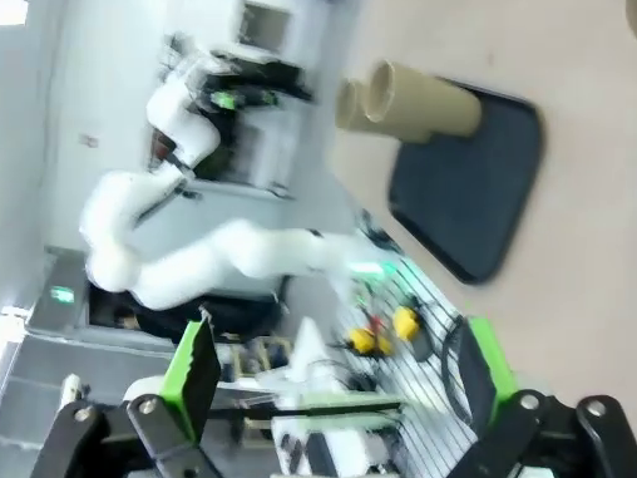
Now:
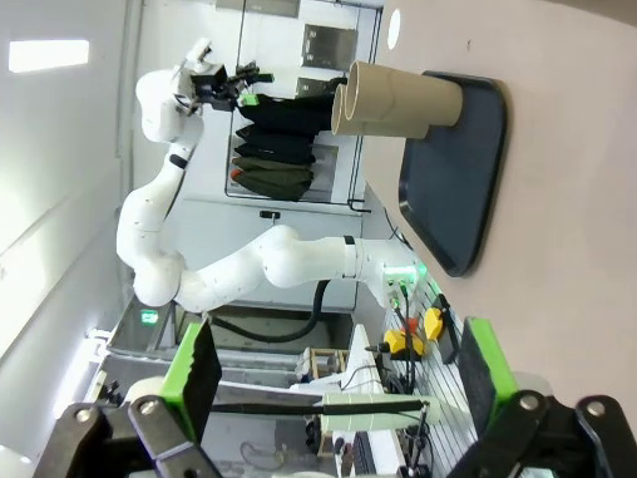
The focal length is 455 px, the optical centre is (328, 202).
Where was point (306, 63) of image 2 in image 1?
[237, 40]
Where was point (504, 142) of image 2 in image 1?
[536, 162]
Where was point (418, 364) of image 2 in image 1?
[381, 361]
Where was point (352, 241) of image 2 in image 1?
[319, 234]
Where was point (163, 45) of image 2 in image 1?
[94, 11]
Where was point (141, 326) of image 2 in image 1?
[56, 305]
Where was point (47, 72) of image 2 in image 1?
out of view
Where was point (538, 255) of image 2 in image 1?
[575, 273]
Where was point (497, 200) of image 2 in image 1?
[524, 216]
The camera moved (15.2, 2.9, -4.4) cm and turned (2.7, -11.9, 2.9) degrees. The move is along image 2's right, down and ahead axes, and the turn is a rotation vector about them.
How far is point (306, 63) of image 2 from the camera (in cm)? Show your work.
Match in image 1: (237, 40)
Lens distortion: too large to triangulate
Depth ~ 419.3 cm
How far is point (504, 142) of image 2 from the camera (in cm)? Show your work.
Match in image 1: (536, 162)
Lens distortion: too large to triangulate
Depth ~ 50.6 cm
